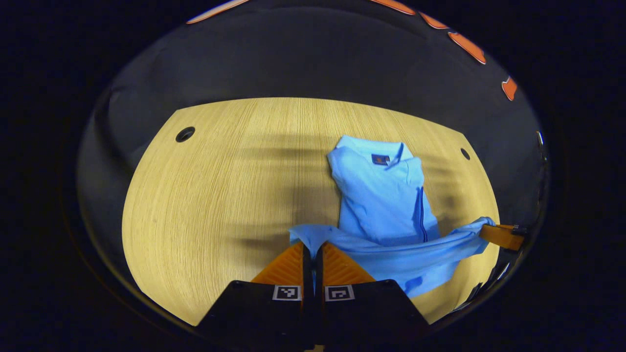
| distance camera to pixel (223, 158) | 0.260 m. |
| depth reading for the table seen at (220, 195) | 0.222 m. |
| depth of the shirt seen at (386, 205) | 0.220 m. |
